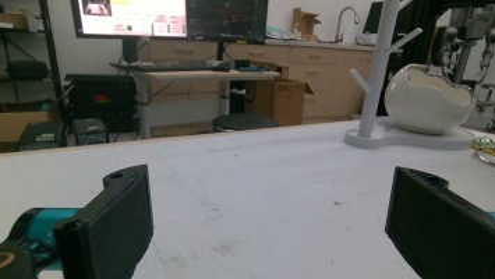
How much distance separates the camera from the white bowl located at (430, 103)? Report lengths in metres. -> Estimated at 0.476 m.
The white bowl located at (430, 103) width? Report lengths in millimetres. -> Just about 128 mm.
